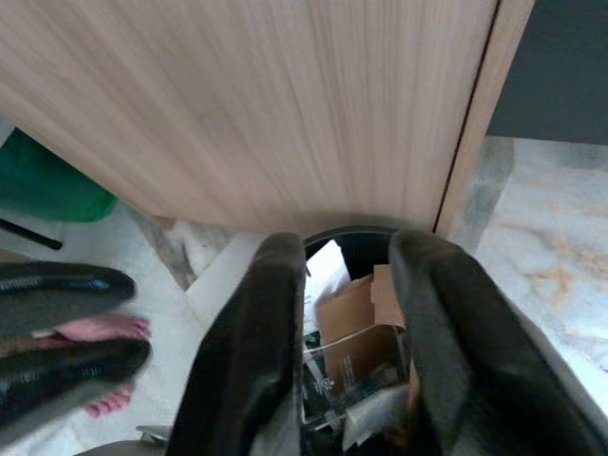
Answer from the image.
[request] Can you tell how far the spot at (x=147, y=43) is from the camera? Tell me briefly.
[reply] The spot at (x=147, y=43) is at a depth of 28.0 centimeters.
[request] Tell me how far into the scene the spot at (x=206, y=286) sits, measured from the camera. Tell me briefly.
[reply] Seen from the camera, the spot at (x=206, y=286) lies at a depth of 77.6 centimeters.
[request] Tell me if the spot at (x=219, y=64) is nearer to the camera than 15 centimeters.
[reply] no
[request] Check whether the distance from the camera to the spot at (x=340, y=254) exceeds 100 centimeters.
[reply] no
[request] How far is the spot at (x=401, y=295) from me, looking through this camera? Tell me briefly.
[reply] The spot at (x=401, y=295) lies at roughly 9.2 centimeters from the camera.
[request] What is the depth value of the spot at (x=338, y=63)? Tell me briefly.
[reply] The spot at (x=338, y=63) appears at a camera distance of 25.6 centimeters.
